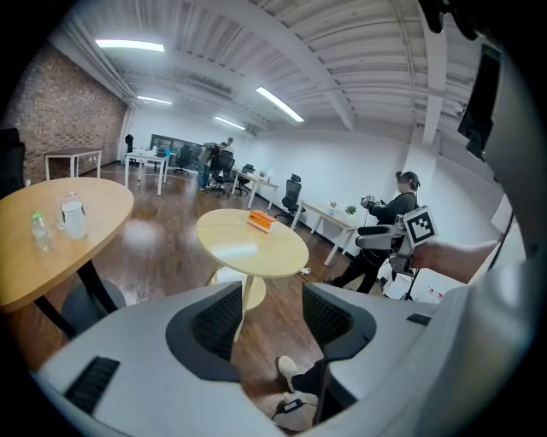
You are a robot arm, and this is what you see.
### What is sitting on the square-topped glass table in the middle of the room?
The table in the middle isn't square or glass; it has a rounded, light wood-coloured top, with an orange object on it.

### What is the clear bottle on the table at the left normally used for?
Holding a drink

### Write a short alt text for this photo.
A fisheye view of an open office with round-topped tables, desks along a white wall and a few people, seen past a gripper's jaws.

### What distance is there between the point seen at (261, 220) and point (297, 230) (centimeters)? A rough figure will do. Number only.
242

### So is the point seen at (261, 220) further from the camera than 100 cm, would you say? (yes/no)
no

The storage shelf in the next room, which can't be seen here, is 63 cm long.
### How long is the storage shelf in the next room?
63 cm

